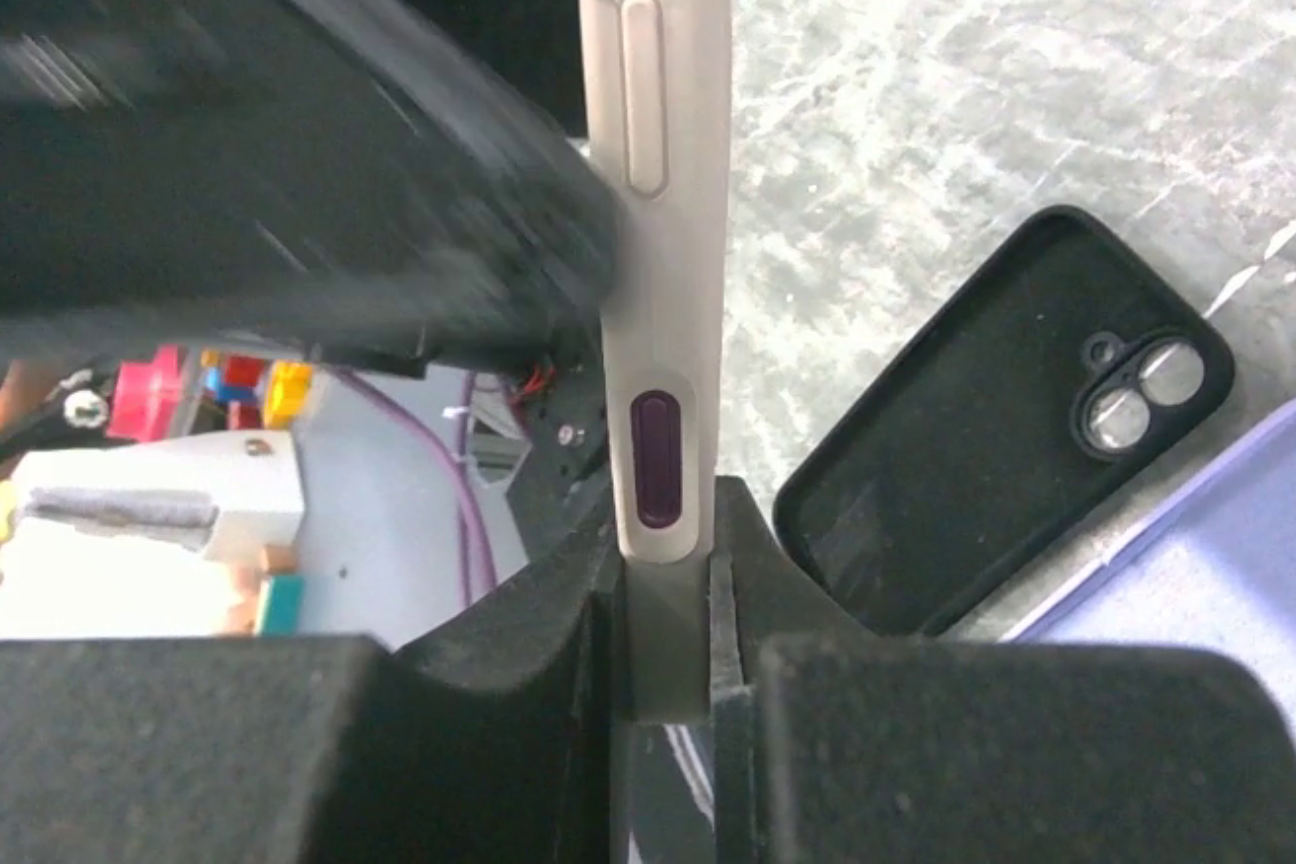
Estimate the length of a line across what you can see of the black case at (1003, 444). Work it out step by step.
True size ≈ 7.6 cm
Endpoints: (906, 347), (1079, 520)
Size in the image = sqrt((1079 - 906)^2 + (520 - 347)^2) = 245 px
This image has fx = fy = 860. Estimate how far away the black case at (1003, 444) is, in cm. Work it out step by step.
Distance from the camera = focal length * true size / size in the image = 860 * 7.6 / 245 = 26.7 cm
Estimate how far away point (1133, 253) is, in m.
0.234
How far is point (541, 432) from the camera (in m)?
0.455
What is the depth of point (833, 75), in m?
0.340
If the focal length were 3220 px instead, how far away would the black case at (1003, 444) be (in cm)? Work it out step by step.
Distance from the camera = focal length * true size / size in the image = 3220 * 7.6 / 245 = 99.9 cm
